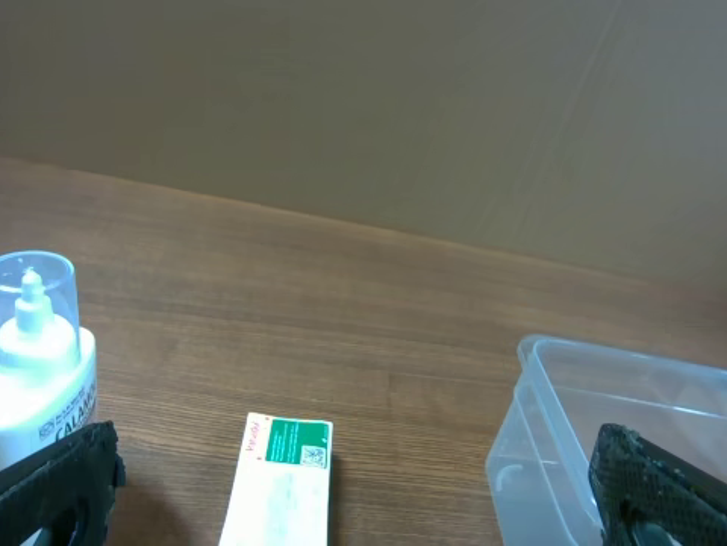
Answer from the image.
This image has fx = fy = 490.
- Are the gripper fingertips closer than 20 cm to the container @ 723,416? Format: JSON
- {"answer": false}
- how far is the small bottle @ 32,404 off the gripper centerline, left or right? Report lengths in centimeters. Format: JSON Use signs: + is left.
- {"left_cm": 12.3}
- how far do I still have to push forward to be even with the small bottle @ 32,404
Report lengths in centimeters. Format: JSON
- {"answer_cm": 7.3}
